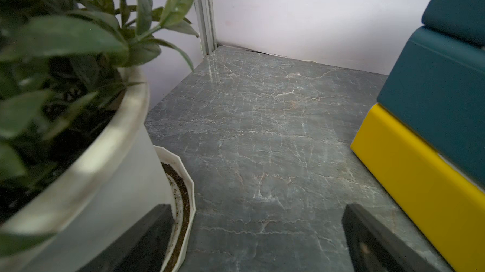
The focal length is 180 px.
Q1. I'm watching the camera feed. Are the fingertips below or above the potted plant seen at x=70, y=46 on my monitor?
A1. Below.

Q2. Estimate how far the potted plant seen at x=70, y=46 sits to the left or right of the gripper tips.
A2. Left 4.4 centimeters.

